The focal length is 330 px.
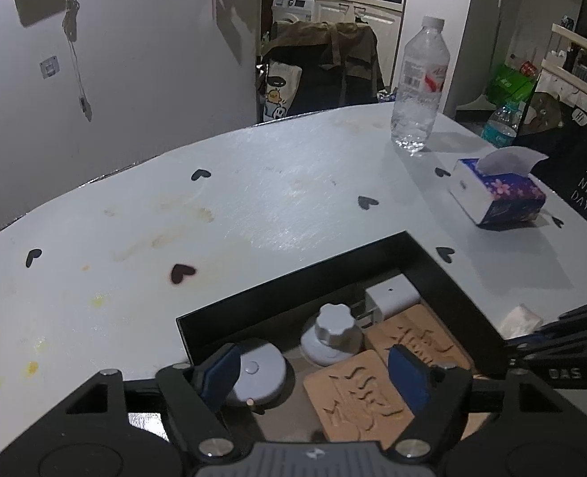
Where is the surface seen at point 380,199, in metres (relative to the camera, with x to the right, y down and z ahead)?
(0.109, -0.051, 0.410)

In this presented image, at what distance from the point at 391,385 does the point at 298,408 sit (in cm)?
7.2

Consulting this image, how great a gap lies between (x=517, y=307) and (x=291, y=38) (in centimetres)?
101.2

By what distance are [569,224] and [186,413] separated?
1.902 feet

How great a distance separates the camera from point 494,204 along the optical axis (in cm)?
35.1

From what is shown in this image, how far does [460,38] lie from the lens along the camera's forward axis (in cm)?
130.6

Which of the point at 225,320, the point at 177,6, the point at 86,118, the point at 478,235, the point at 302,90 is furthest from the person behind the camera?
the point at 302,90

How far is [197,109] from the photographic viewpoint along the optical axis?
103.3 centimetres

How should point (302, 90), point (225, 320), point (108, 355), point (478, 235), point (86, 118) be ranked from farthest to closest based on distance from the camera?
point (302, 90) → point (86, 118) → point (478, 235) → point (108, 355) → point (225, 320)

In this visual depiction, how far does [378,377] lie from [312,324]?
0.070 metres

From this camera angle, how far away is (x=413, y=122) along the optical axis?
0.478m

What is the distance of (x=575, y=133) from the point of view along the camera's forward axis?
1.040 m

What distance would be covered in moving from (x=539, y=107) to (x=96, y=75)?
177.8 cm

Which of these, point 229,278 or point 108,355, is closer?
point 108,355

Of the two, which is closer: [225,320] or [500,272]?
[225,320]

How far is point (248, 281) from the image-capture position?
31.4 cm

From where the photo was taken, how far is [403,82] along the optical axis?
0.447m

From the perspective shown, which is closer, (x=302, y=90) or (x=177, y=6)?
(x=177, y=6)

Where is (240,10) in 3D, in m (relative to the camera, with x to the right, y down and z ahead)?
(-0.179, -0.732, 0.870)

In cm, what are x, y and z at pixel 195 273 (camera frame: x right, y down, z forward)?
(-9.7, 3.4, 31.9)

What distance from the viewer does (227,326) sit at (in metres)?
0.235

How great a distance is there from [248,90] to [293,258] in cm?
94.8

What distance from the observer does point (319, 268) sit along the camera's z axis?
0.246 metres
